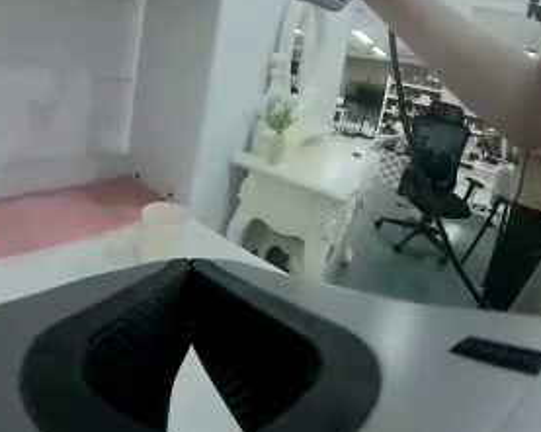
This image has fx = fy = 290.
From where the camera is, is point <372, 214> the more distant one compared to point <338, 188>?
(1) Yes
(2) No
(1)
Which is closer to where the photo was taken from, point <307, 110> or point <114, 14>?
(1) point <114, 14>
(2) point <307, 110>
(1)
Let me know the depth of point <131, 208>.
(1) 27.5 cm
(2) 59.5 cm
(3) 12.7 cm
(4) 128.5 cm
(2)
Please tell me the depth of point <159, 229> as seen from the camera.
(1) 24.1 cm
(2) 44.7 cm
(2)
From this vantage point, how far off is point <290, 128>?
(1) 116.2 cm
(2) 43.9 cm
(3) 71.5 cm
(1)
